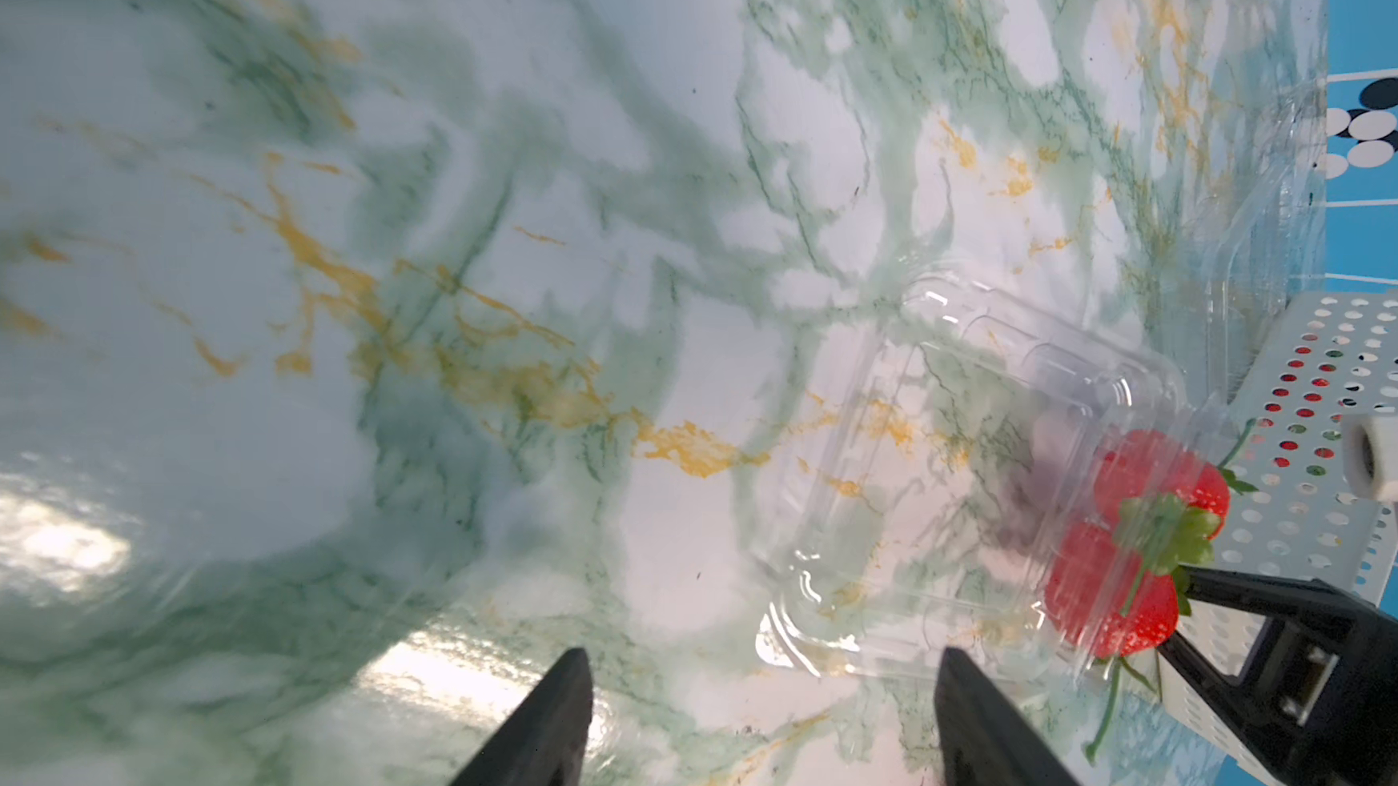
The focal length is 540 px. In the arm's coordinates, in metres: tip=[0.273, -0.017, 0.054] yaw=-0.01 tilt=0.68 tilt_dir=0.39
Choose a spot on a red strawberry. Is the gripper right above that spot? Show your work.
Red strawberry: at (1141, 624)
Where the gripper would land: (644, 566)
Offset right in the image ≈ 0.194 m
Offset up in the image ≈ -0.073 m
Image right, in the arm's axes = (cos(yaw), sin(yaw)) = (cos(-0.01), sin(-0.01)) = (1.000, -0.010)
Image up, in the arm's axes = (-sin(yaw), cos(yaw)) = (0.010, 1.000)
Move = offset right × image right + offset up × image up = 0.194 × (1.000, -0.010) + (-0.073) × (0.010, 1.000) = (0.193, -0.075) m
Goal = tip + move = (0.273, -0.017) + (0.193, -0.075) = (0.466, -0.092) m
Distance to move = √(0.193² + (-0.075)²) = 0.207 m
Lined up (within 0.02 m)? 0.207 ≥ 0.02, so no
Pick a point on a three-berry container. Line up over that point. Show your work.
Three-berry container: at (938, 534)
Where the gripper would land: (644, 566)
Offset right in the image ≈ 0.115 m
Offset up in the image ≈ -0.028 m (measured in the arm's xy plane; from this camera angle, the point appears above the landing spot)
Image right, in the arm's axes = (cos(yaw), sin(yaw)) = (cos(-0.01), sin(-0.01)) = (1.000, -0.010)
Image up, in the arm's axes = (-sin(yaw), cos(yaw)) = (0.010, 1.000)
Move = offset right × image right + offset up × image up = 0.115 × (1.000, -0.010) + (-0.028) × (0.010, 1.000) = (0.115, -0.029) m
Goal = tip + move = (0.273, -0.017) + (0.115, -0.029) = (0.388, -0.046) m
Distance to move = √(0.115² + (-0.029)²) = 0.119 m
Lined up before moving (within 0.02 m)? 0.119 ≥ 0.02, so no
